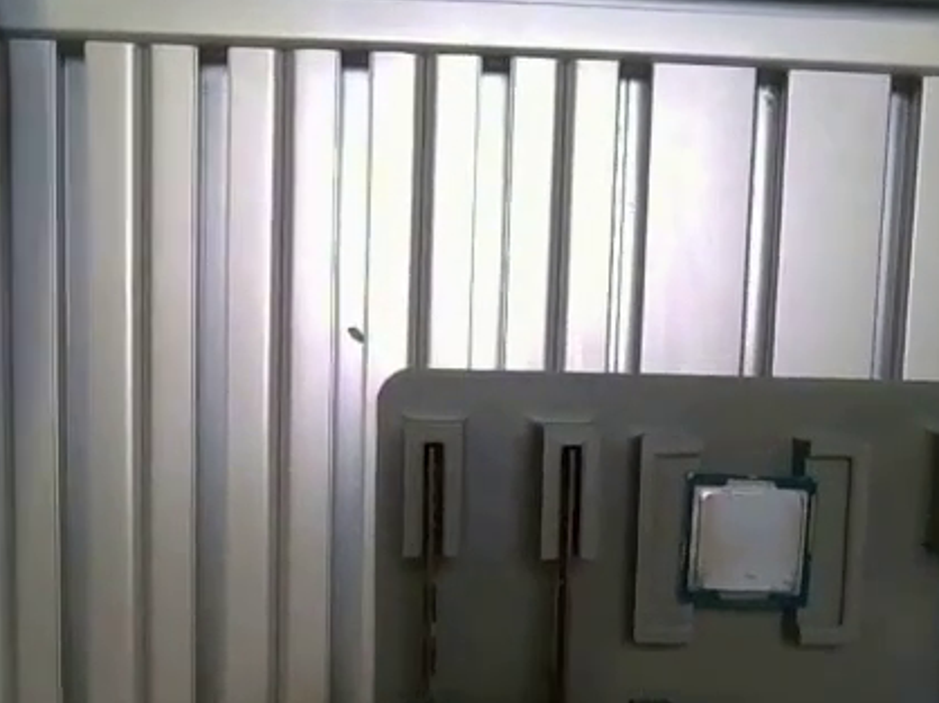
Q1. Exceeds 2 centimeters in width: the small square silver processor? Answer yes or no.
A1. yes

